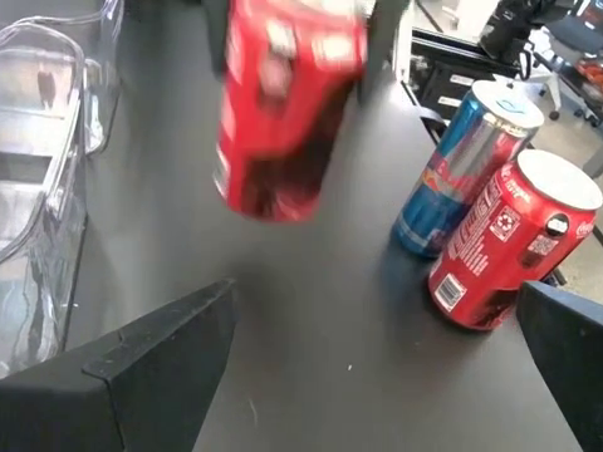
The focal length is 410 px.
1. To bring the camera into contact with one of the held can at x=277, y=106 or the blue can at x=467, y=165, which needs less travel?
the held can
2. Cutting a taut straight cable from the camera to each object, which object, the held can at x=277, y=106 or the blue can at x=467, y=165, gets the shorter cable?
the held can
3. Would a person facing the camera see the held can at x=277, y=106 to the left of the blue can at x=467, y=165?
no
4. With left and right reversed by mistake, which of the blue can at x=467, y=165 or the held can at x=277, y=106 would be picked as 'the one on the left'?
the blue can
